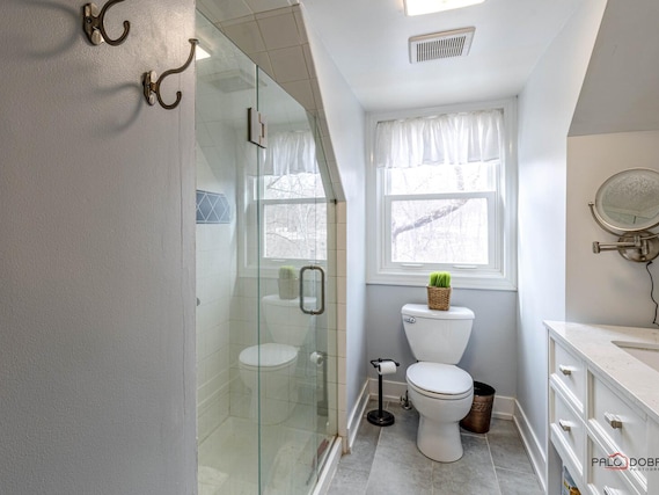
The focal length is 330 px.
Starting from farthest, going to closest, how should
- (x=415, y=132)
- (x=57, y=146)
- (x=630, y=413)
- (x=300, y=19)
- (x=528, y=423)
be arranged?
(x=415, y=132) → (x=528, y=423) → (x=300, y=19) → (x=630, y=413) → (x=57, y=146)

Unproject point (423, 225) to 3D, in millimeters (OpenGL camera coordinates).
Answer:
(730, 170, -2587)

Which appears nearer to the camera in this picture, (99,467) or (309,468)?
(99,467)

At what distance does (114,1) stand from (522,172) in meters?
2.32

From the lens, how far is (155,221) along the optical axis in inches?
23.5

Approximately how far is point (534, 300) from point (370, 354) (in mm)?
1234

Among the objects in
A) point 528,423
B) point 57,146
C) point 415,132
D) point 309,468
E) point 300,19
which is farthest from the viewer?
point 415,132

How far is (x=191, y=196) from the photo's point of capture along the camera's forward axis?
0.69m

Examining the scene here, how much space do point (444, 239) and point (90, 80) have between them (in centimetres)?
240

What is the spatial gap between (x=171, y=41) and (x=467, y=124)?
226 cm

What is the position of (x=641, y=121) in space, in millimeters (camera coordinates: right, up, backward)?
(1321, 535, -1404)

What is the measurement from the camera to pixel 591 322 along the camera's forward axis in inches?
59.0

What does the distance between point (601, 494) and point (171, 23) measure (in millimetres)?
1736

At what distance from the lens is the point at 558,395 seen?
1.41 m

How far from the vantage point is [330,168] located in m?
1.87

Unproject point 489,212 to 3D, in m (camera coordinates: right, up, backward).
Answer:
(1.18, 0.26, -2.46)

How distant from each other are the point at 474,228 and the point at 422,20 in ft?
4.89

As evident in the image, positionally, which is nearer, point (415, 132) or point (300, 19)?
point (300, 19)

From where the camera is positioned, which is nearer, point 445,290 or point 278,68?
point 278,68

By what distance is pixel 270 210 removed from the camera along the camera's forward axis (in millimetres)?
1493

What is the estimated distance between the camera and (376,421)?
2.27 m

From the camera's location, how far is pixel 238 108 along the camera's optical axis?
1342mm

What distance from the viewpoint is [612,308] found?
1.48 meters
